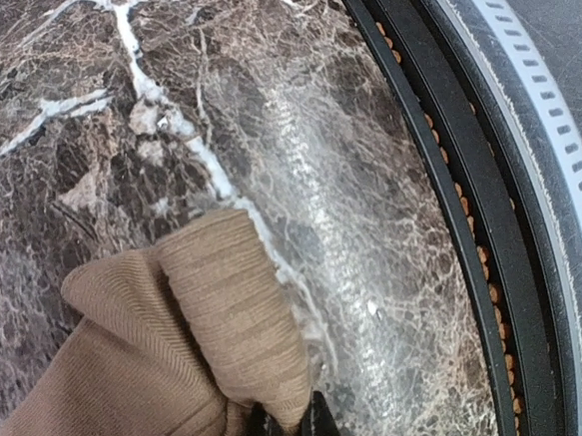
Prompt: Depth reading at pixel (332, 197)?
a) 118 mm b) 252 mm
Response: a) 118 mm

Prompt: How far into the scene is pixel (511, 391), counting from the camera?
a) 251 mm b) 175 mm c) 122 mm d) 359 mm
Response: c) 122 mm

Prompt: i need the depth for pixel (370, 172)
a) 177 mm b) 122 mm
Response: b) 122 mm

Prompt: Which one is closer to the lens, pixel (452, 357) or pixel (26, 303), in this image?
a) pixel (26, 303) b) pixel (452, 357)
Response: a) pixel (26, 303)

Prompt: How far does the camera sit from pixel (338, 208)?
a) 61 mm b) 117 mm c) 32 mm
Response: b) 117 mm

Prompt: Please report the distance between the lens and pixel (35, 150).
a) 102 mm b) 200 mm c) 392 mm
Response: a) 102 mm

